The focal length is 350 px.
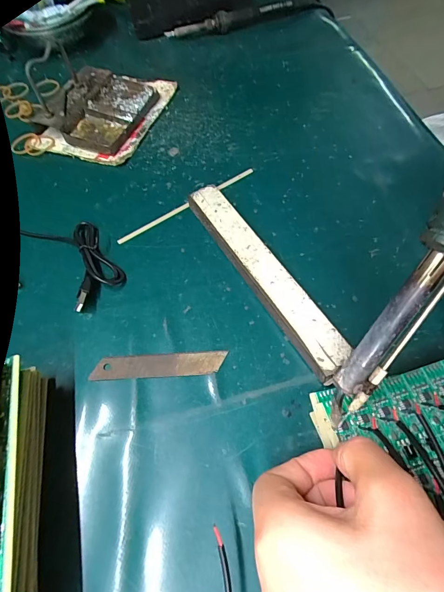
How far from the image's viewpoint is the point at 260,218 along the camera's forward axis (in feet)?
1.059

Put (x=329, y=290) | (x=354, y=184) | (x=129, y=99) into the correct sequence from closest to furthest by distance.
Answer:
(x=329, y=290)
(x=354, y=184)
(x=129, y=99)

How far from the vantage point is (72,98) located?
15.66 inches

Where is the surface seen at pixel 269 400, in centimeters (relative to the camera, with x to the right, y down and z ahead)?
(3.2, 7.2, 23.9)

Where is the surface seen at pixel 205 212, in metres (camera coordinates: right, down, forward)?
(-0.014, -0.073, 0.306)

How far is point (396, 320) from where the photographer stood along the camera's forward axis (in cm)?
17.2

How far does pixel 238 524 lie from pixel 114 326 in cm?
16.2

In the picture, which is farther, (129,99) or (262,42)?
(262,42)

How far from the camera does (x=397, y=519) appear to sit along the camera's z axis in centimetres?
12.3

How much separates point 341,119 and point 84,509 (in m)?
0.432

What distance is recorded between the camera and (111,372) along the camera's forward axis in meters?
0.256

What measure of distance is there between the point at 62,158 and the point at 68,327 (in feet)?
0.688

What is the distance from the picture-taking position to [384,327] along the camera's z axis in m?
0.175

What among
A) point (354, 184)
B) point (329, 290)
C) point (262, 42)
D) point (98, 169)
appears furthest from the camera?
point (262, 42)

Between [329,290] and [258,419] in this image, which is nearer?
[258,419]

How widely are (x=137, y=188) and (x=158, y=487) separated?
26.8cm

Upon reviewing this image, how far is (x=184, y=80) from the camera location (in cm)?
44.0

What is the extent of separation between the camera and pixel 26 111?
1.374 feet

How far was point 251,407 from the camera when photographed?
0.782 ft

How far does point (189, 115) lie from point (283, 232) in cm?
20.2

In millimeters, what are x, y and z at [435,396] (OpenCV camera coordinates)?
(128, 60, 210)

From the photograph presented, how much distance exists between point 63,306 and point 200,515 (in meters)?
0.188
